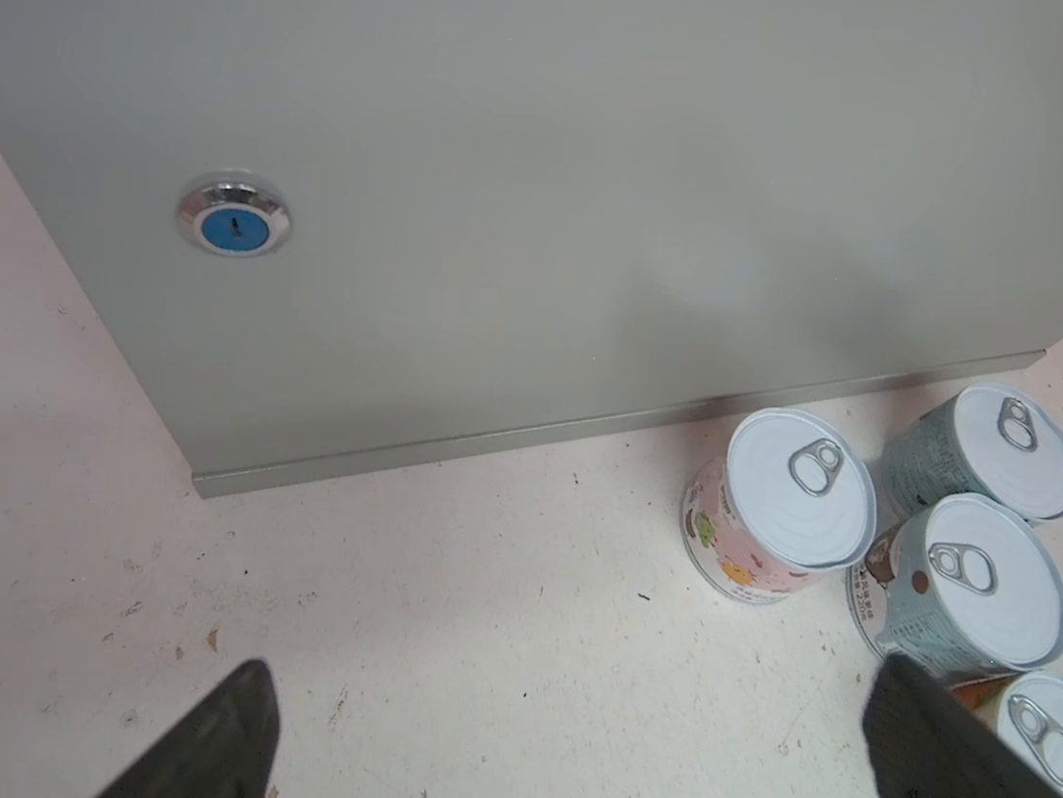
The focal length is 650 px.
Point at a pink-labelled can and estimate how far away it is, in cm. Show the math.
Pixel: (779, 516)
Opposite edges: (687, 544), (860, 462)
Apparent size = sqrt((860 - 687)^2 + (544 - 462)^2) = 191 px
True size ≈ 9.3 cm
Distance from the camera = focal length * true size / apparent size = 650 * 9.3 / 191 = 31.6 cm
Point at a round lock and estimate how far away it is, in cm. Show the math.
Pixel: (234, 219)
Opposite edges: (234, 172), (234, 256)
Apparent size = 256 - 172 = 84 px
True size ≈ 2.2 cm
Distance from the camera = focal length * true size / apparent size = 650 * 2.2 / 84 = 17.0 cm
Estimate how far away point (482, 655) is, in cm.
28.9
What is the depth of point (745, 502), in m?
0.29
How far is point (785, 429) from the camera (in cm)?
31.7
